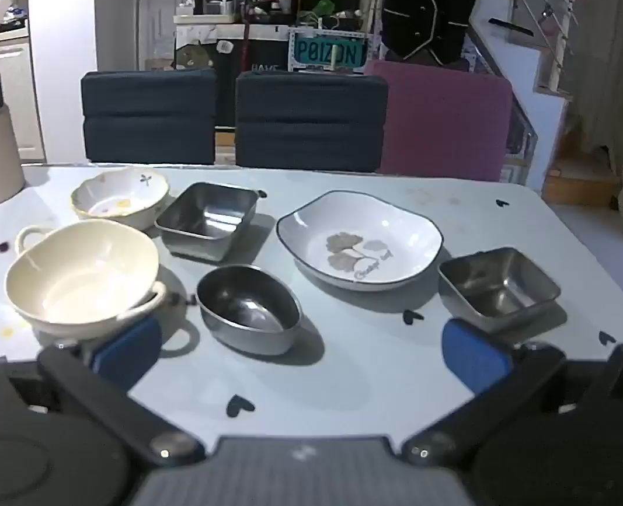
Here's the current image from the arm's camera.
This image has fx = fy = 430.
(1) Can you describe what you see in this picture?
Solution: I see several ceramic and metal dishes spread out on a white table, with chairs behind it and my gripper's blue-padded fingers in the foreground.
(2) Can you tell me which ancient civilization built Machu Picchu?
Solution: Machu Picchu was built by the Inca civilization.
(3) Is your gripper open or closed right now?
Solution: My gripper is open, with its two fingers wide apart.
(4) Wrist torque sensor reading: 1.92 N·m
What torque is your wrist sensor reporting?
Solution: 1.92 N·m
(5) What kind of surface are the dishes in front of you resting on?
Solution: They are resting on a white table with small dark heart shapes on it.
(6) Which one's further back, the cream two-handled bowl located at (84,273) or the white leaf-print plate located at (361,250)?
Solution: The white leaf-print plate
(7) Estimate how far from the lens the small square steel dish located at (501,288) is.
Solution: 53.0 cm
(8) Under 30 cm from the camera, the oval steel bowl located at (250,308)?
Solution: Nope
